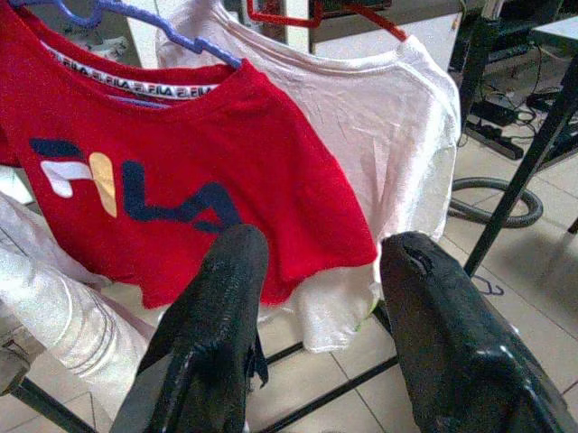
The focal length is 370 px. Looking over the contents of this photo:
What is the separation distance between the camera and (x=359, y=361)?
3.084 ft

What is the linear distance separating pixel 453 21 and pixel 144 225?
127.2cm

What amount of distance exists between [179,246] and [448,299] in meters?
0.372

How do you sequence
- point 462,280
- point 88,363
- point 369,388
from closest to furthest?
point 462,280, point 88,363, point 369,388

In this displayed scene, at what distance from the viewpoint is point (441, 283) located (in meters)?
0.071

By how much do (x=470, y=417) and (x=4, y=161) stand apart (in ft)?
1.667

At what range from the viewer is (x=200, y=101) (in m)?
0.284

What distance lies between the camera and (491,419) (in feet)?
0.199

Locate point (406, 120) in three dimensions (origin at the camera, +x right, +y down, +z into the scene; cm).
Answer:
(10.6, -9.0, 34.0)

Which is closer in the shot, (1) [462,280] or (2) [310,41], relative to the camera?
(1) [462,280]

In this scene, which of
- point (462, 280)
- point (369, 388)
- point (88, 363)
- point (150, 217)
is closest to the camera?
point (462, 280)

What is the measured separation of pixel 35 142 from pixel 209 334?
397mm

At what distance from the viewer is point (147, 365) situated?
0.202 feet

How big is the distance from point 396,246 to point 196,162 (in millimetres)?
265

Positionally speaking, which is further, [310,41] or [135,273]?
[310,41]

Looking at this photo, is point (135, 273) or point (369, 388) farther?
point (369, 388)

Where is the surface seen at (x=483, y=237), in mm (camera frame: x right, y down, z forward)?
(419, 45, 805)

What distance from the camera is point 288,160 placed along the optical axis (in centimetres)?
30.1

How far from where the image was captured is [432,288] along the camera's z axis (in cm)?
7.1

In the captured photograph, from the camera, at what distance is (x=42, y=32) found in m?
0.282

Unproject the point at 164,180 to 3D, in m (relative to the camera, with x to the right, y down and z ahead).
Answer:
(-0.120, -0.034, 0.344)

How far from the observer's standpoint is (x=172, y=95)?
28.6 cm

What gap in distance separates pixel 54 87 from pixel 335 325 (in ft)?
1.408
